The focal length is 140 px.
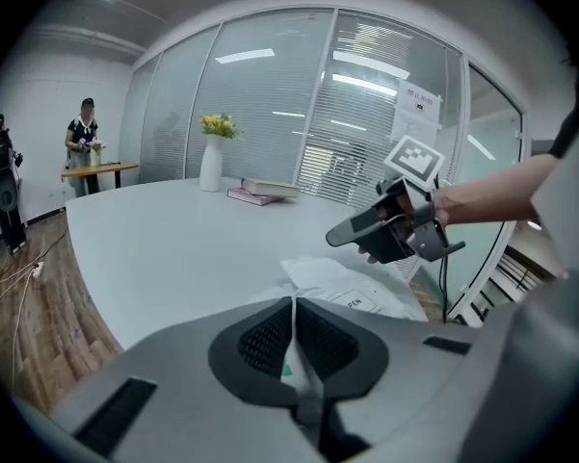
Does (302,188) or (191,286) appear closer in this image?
(191,286)

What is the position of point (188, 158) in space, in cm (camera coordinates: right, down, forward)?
(-97.2, -69.3, 114.5)

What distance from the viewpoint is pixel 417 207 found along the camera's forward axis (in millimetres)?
129

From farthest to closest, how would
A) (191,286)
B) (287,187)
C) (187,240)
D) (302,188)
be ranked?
1. (302,188)
2. (287,187)
3. (187,240)
4. (191,286)

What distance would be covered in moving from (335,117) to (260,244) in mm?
952

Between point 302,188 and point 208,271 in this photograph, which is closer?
point 208,271

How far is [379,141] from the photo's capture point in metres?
0.737

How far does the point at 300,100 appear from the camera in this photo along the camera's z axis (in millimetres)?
763

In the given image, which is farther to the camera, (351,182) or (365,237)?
(351,182)

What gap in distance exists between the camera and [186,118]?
3.302 ft

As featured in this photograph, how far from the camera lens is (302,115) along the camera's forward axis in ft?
2.618

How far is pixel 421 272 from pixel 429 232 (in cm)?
222.4

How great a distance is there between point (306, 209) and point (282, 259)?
0.391m

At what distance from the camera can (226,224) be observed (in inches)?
12.99

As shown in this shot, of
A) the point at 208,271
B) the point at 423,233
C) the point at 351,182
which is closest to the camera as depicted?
the point at 423,233

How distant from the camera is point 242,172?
1.049 m

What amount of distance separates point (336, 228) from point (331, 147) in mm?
854

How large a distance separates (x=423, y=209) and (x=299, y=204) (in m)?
0.543

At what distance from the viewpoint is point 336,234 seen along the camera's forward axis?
0.652 ft

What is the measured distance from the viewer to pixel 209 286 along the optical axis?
165mm

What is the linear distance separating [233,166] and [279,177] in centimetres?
40.1

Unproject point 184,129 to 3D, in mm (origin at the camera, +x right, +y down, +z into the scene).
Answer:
(-1019, -973, 1048)

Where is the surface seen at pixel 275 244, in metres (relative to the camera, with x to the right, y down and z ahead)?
(-0.030, 0.026, 0.297)
